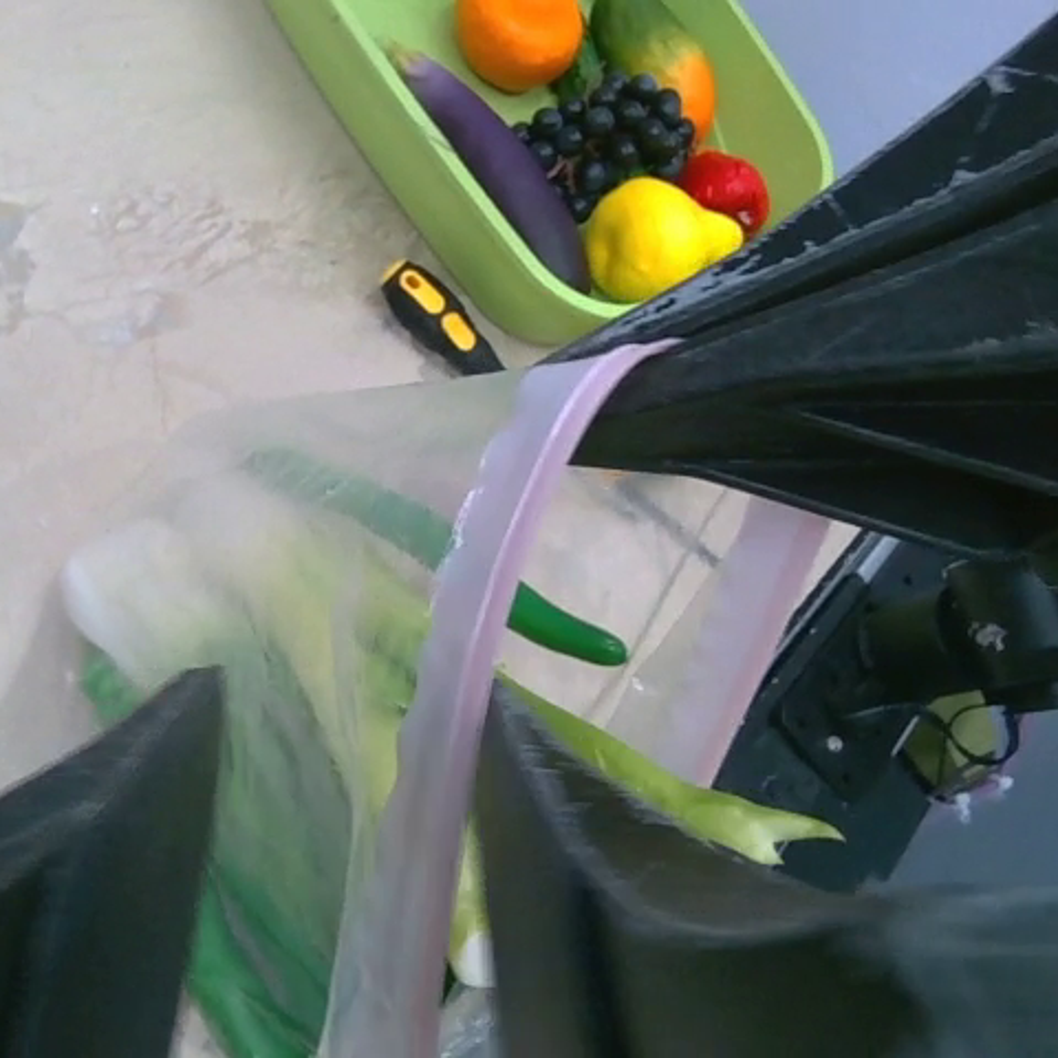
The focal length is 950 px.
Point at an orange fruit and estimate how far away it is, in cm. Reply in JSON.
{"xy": [532, 56], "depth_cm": 57.4}
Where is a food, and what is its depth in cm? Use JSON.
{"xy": [662, 236], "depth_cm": 53.7}
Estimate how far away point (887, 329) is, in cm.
11.5
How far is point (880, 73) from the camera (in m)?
0.672
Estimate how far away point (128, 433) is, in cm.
45.7
